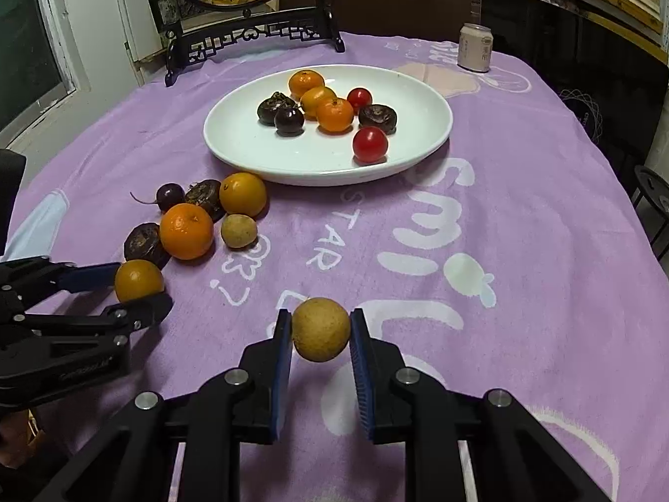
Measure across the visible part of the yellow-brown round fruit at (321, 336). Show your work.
Actual size ≈ 2.4 cm
Endpoints: (321, 297), (321, 362)
Size in the image = 362 − 297 = 65 px
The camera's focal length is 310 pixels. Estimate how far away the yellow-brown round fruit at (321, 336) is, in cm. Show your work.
Distance = focal length × actual size ÷ size in the image = 310 × 2.4 ÷ 65 = 11.4 cm
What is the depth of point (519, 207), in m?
0.218
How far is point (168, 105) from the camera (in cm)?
42.8
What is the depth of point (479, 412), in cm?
6.1
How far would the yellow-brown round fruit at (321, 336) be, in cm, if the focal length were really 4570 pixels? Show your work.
Distance = focal length × actual size ÷ size in the image = 4570 × 2.4 ÷ 65 = 168.7 cm
